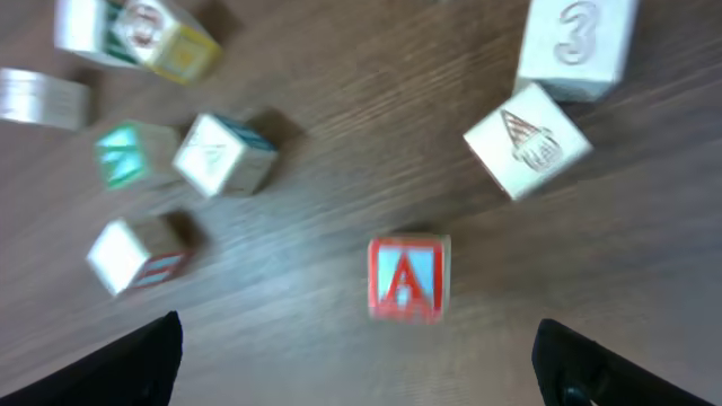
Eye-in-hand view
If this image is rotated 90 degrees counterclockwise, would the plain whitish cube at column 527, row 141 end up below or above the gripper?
above
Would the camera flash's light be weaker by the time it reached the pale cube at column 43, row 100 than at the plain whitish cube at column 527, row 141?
yes
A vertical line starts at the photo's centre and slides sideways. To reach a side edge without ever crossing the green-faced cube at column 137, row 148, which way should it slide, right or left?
right
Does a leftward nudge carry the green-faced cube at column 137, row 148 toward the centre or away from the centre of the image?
away from the centre
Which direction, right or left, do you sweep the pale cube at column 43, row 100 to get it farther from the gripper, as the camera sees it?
left
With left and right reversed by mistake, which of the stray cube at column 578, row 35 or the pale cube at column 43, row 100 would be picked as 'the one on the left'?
the stray cube
